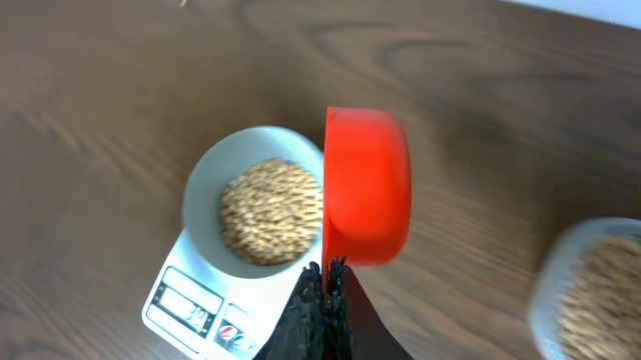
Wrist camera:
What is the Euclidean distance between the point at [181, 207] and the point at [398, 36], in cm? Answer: Estimated: 30.4 centimeters.
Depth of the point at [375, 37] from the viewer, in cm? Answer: The depth is 36.6 centimeters.
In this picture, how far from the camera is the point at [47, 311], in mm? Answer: The camera is 348 millimeters from the point at [47, 311].
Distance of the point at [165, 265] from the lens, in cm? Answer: Close to 31.5 centimeters.
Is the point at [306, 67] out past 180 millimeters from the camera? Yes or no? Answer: yes
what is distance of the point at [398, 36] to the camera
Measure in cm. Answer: That's 36.1 centimeters.
